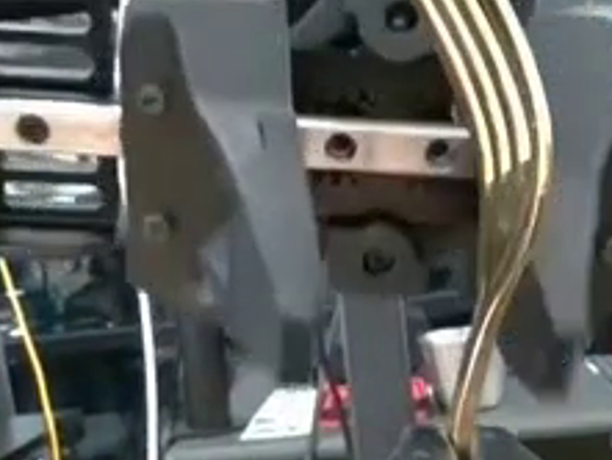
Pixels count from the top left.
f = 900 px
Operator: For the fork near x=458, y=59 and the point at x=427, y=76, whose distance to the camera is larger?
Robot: the point at x=427, y=76
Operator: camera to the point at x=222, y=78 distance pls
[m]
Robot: roughly 0.162 meters
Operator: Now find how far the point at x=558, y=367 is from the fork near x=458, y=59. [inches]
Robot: roughly 1.8 inches
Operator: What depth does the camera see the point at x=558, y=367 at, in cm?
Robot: roughly 12.4 centimeters
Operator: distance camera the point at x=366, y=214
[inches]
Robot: roughly 8.0 inches
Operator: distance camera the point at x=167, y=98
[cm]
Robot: roughly 16.8 centimeters
